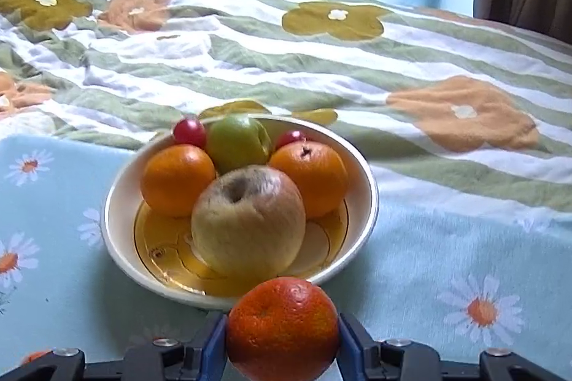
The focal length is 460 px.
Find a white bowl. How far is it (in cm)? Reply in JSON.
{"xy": [123, 200], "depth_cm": 34.3}
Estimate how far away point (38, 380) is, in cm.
8.1
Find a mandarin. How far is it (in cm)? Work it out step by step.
Position in the image: (178, 173)
Edges: (153, 210), (197, 147)
Apparent size = √((197 - 153)² + (210 - 147)²) = 77 px
True size ≈ 5.7 cm
Distance = focal length · true size / apparent size = 460 · 5.7 / 77 = 34.1 cm
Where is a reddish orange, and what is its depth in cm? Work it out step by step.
Position in the image: (283, 328)
Edges: (226, 332), (339, 332)
Apparent size = 339 - 226 = 113 px
True size ≈ 3.2 cm
Distance = focal length · true size / apparent size = 460 · 3.2 / 113 = 13.0 cm
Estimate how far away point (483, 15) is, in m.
1.29
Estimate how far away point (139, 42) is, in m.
1.06
